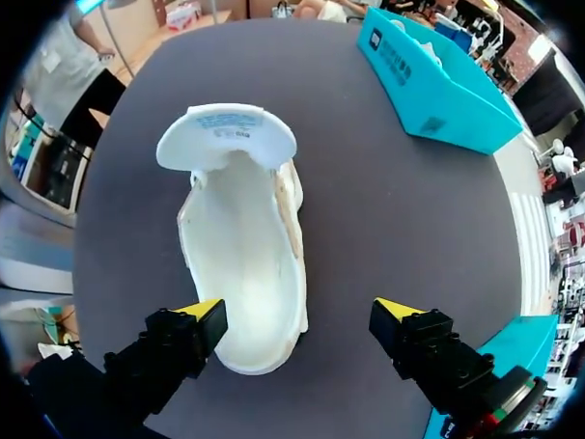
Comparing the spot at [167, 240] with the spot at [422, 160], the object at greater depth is the spot at [422, 160].
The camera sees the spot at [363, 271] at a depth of 23.1 cm.
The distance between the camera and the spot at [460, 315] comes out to 21.4 cm.
